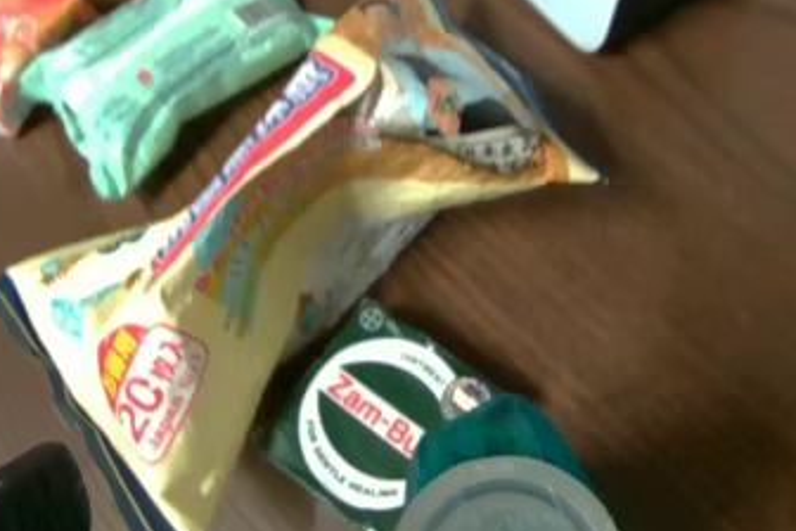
**Question:** After the wrist spins the camera half a turn around its viewing axis, where would the pale green pouch at (212, 27) be relative to the small orange packet at (22, 13): left or right? Return JSON.
**Answer:** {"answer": "left"}

**Question:** If the image gets a direction arrow showing which way the small orange packet at (22, 13) must move to reach the gripper, does it point left or right? Return JSON.
**Answer:** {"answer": "right"}

